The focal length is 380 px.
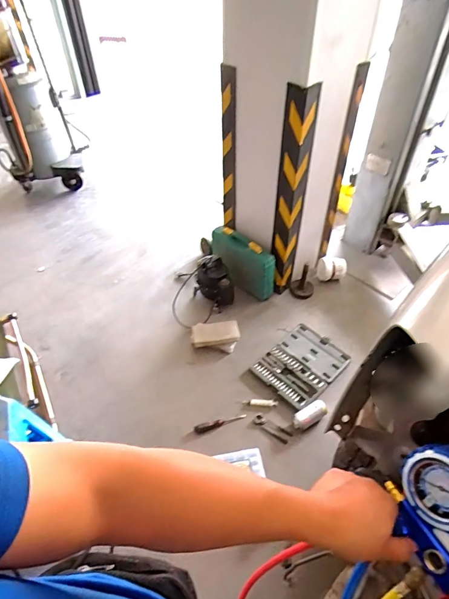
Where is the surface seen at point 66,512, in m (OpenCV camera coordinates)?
(-0.108, 0.146, 0.259)

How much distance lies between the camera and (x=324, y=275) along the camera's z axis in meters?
2.161

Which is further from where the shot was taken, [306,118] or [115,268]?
[115,268]

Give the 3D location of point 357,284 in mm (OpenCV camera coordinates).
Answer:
(751, -84, 2129)

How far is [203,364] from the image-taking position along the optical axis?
5.811 feet

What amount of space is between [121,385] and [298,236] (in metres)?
1.096

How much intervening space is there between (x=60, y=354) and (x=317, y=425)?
1.260m

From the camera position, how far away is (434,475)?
419mm

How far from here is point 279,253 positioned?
74.84 inches

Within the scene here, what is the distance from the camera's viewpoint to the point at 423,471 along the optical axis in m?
0.428

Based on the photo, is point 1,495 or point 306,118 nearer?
point 1,495

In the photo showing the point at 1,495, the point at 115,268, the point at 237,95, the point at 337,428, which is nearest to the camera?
the point at 1,495

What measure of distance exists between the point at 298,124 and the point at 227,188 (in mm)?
562

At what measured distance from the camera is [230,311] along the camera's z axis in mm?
2000

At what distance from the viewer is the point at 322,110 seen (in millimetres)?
1452

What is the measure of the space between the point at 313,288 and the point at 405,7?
1.307 metres

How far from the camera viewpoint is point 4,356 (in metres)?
1.551

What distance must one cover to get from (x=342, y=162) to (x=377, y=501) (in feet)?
5.493

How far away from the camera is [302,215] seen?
68.68 inches

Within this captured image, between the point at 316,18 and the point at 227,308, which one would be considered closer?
the point at 316,18

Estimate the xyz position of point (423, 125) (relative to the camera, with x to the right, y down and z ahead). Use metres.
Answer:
(0.967, -0.844, 1.828)

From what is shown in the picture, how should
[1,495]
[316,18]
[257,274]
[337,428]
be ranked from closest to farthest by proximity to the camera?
[1,495]
[337,428]
[316,18]
[257,274]

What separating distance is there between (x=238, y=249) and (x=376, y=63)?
54.66 inches
